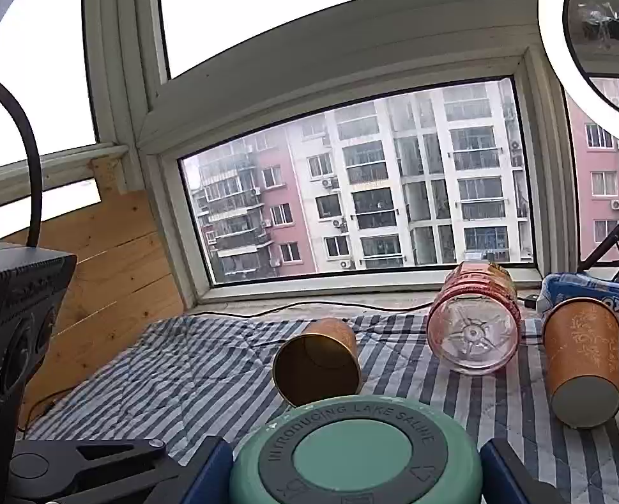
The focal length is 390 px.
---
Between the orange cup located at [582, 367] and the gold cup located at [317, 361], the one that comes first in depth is the orange cup.
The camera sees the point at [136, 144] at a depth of 74.6 centimeters.
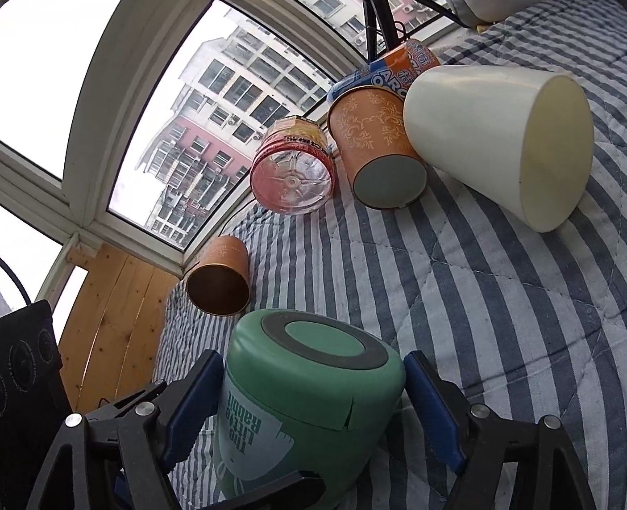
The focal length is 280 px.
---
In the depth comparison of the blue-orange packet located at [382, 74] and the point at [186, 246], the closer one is the blue-orange packet located at [382, 74].
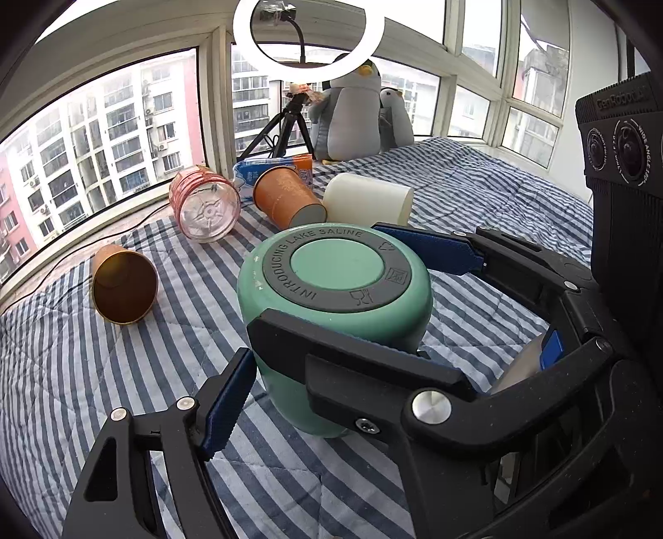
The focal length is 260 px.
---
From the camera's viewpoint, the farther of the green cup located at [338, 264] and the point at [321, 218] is the point at [321, 218].
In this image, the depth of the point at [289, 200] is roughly 27.5 centimeters.
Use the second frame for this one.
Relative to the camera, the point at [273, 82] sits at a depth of 44.4 centimeters.
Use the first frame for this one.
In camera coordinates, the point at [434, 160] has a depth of 57.9 centimeters.
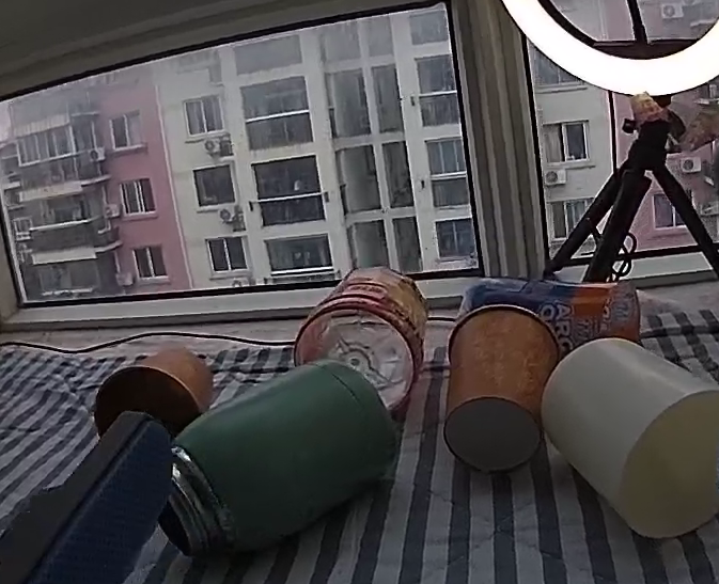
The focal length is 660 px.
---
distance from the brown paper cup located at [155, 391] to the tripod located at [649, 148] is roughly 42.5 centimeters
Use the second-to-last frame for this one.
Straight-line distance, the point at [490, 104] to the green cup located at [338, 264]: 181.5 centimeters.
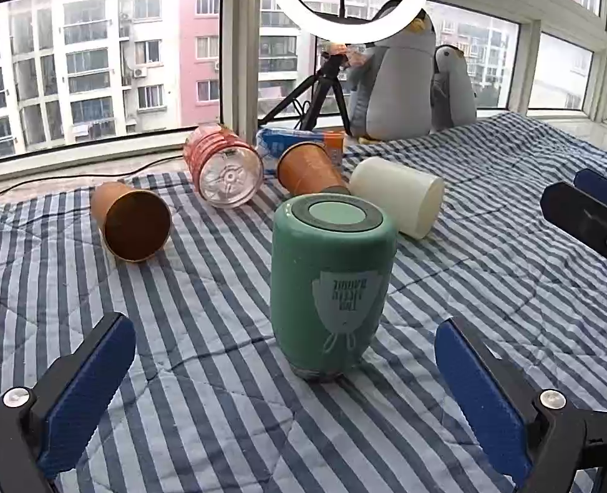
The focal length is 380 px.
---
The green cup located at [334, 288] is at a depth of 21.3 centimeters.
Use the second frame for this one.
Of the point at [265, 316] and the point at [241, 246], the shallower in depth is the point at [265, 316].
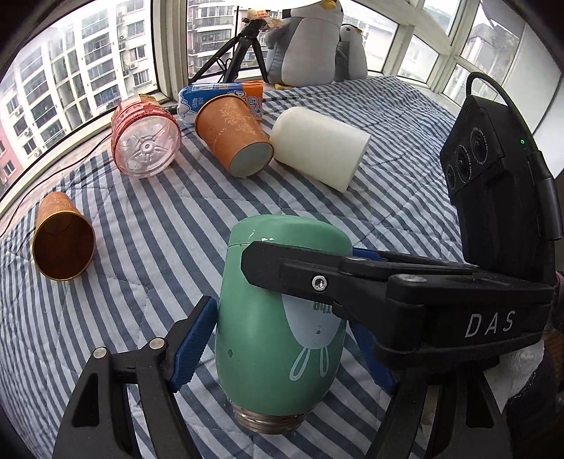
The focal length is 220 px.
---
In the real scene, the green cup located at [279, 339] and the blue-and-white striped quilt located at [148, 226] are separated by 17.5 centimeters, point to point.
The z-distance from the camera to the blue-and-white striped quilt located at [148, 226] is 18.7 centimeters.
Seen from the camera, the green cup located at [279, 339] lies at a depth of 8.8 centimeters.
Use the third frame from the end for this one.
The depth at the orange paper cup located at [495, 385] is 34.4 centimeters.
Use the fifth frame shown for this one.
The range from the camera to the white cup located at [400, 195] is 40.4 centimeters.
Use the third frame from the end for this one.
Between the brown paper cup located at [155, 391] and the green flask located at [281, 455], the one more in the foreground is the green flask.
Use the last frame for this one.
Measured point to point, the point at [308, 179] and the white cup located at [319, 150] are 5.1 centimeters apart.
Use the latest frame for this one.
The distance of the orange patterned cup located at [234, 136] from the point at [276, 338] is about 18.4 centimeters.
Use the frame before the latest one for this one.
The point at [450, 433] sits 22.9 centimeters from the camera.
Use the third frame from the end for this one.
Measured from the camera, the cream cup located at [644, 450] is 24.9 centimeters away.
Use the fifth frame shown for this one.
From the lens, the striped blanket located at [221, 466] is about 20.4 centimeters away.
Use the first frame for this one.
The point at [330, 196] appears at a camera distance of 67.6 centimeters.
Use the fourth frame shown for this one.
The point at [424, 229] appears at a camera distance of 71.6 centimeters.
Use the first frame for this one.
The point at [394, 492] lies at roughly 8.1 centimeters from the camera.
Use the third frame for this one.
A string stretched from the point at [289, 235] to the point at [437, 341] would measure 16.7 centimeters.
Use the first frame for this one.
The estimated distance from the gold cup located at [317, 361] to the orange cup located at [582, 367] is 21.4 centimeters.
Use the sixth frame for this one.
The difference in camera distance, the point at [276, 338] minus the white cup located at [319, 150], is -11.1 centimeters.
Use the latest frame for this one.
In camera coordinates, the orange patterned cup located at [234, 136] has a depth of 19.2 centimeters.
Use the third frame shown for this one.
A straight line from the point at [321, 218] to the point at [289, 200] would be 4.5 centimeters long.
